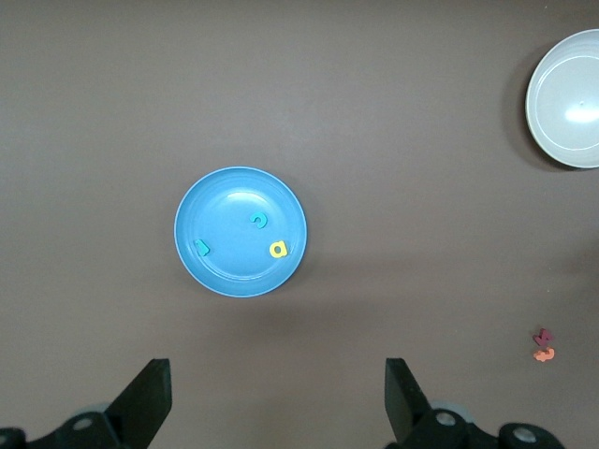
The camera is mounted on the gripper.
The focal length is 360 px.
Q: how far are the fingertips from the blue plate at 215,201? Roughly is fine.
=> 0.42 m
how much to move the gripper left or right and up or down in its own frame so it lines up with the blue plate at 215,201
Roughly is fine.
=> 0.12 m left, 0.07 m up
